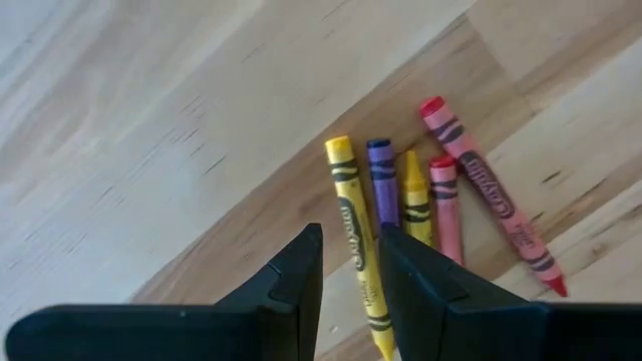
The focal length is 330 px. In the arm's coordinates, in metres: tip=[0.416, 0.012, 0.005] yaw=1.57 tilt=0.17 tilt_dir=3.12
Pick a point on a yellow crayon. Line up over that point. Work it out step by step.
Yellow crayon: at (345, 201)
Where the gripper would land: (351, 232)
Offset right in the picture: about -0.002 m
Offset up in the picture: about 0.011 m
Picture right, in the arm's axes = (cos(yaw), sin(yaw)) = (cos(1.57), sin(1.57)) = (0.001, 1.000)
Picture up, in the arm's axes = (-sin(yaw), cos(yaw)) = (-1.000, 0.001)
Move = offset right * picture right + offset up * picture up = -0.002 * (0.001, 1.000) + 0.011 * (-1.000, 0.001) = (-0.011, -0.002) m
Target = tip + move = (0.416, 0.012) + (-0.011, -0.002) = (0.405, 0.010) m
Distance to move = sqrt((-0.011)^2 + (-0.002)^2) = 0.011 m
Lined up before moving (within 0.02 m)? 0.011 < 0.02, so yes
